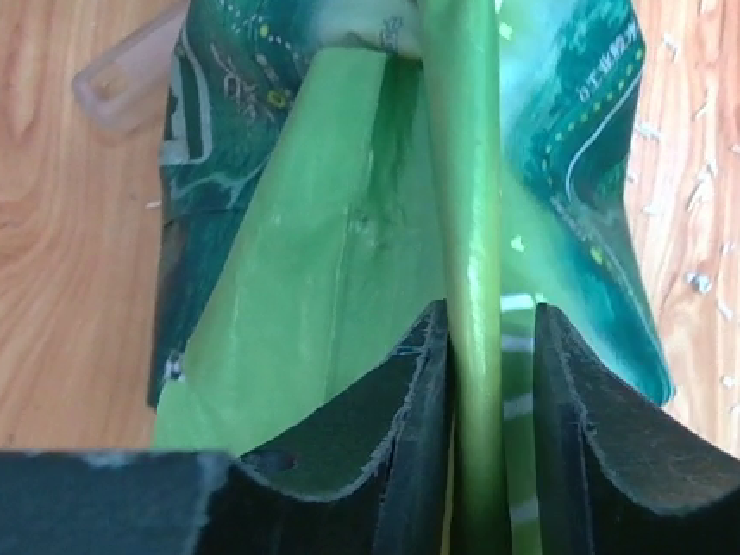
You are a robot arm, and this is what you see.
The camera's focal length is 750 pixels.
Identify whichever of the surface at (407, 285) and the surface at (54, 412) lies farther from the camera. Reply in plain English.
Of the surface at (407, 285) and the surface at (54, 412), the camera is farther from the surface at (54, 412).
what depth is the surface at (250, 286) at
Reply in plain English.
The depth of the surface at (250, 286) is 16.4 cm.
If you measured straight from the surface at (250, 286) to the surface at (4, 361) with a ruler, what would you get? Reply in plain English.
The direct distance between the surface at (250, 286) and the surface at (4, 361) works out to 18.4 cm.
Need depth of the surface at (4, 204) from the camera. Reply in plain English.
The distance from the camera to the surface at (4, 204) is 31.3 cm.
